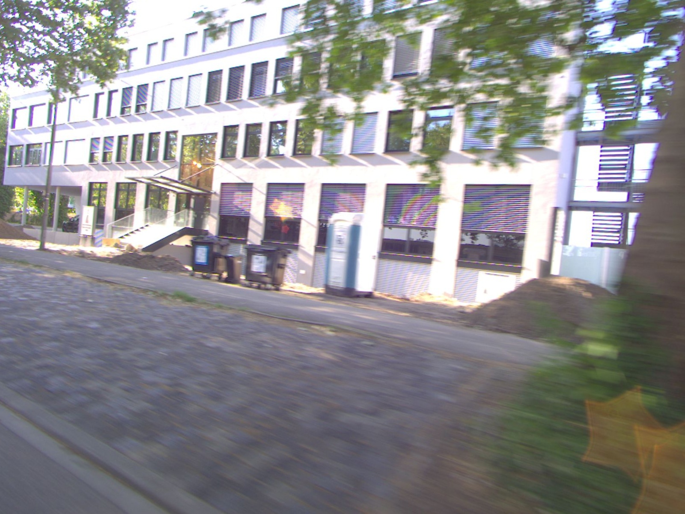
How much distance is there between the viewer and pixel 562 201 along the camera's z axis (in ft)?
60.8

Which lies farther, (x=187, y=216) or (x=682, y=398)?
(x=187, y=216)

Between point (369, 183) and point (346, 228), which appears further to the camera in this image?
point (369, 183)

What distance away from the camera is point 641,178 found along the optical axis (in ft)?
10.8

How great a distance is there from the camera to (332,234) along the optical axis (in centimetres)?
1211

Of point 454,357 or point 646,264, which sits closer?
point 646,264

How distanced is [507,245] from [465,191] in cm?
274

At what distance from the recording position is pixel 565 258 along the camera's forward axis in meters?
17.5

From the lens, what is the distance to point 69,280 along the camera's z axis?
10532mm

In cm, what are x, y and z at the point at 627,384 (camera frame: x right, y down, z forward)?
(210, 90, 309)

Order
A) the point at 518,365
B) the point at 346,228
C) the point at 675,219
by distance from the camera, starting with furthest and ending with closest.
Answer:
1. the point at 346,228
2. the point at 518,365
3. the point at 675,219

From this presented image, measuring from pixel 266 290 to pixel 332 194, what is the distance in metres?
10.0

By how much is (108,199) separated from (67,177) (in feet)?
20.4

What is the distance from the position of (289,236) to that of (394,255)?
6245mm

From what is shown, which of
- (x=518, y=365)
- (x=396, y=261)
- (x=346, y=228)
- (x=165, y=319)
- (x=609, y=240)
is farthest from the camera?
(x=609, y=240)

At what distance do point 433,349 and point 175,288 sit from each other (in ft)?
22.3

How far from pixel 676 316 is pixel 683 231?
0.59 m

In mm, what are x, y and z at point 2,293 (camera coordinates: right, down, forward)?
(-6527, 675, 8115)

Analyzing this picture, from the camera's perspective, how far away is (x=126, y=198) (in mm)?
31826

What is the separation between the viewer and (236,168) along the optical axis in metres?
24.4

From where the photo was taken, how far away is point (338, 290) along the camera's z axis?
11.8 m

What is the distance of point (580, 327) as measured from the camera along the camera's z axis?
811 centimetres

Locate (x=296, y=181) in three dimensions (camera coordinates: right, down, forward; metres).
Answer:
(-2.41, -3.75, 22.07)
